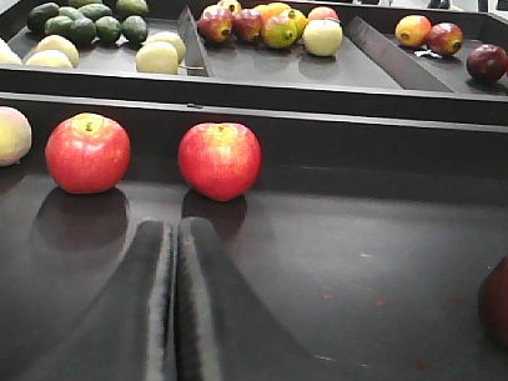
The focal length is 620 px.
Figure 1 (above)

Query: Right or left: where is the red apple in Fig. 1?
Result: left
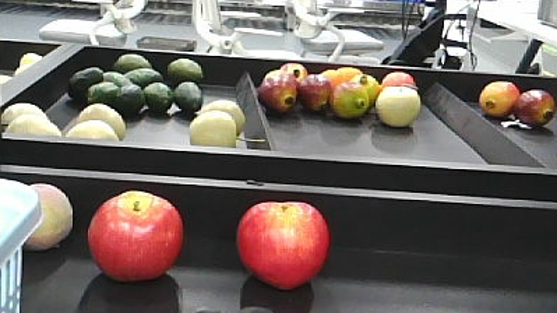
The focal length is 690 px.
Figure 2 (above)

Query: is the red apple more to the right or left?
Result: left
